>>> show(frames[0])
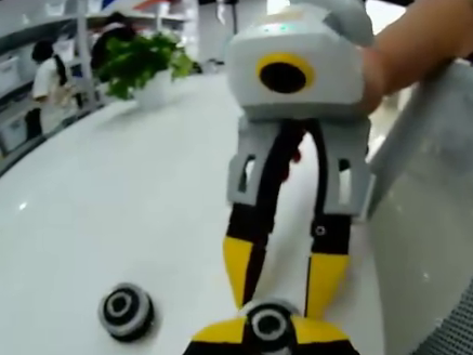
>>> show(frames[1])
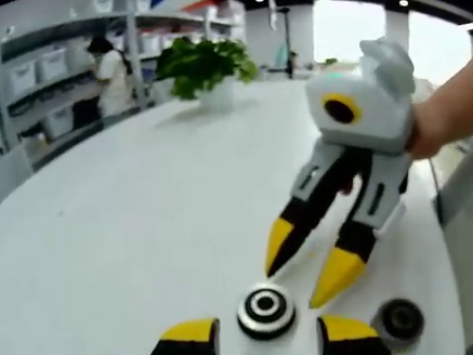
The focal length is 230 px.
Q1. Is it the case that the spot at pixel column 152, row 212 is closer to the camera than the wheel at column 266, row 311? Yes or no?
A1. no

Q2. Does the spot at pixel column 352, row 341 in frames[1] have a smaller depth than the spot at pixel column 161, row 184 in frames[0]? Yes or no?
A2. yes

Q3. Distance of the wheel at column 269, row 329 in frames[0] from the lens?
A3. about 11.1 cm

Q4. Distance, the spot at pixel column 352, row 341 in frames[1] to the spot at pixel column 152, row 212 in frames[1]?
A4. about 29.0 cm

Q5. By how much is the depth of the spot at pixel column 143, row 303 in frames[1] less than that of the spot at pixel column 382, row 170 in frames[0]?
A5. 5.5 cm

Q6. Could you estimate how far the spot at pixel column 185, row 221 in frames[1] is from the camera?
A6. about 27.7 cm

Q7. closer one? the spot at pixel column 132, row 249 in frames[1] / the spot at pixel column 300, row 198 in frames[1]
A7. the spot at pixel column 300, row 198 in frames[1]

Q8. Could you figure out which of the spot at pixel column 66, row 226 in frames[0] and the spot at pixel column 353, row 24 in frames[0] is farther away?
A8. the spot at pixel column 66, row 226 in frames[0]

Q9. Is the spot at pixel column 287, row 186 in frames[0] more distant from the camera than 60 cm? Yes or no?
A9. no

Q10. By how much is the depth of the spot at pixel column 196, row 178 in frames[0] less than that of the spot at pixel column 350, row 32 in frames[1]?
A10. 352.7 cm

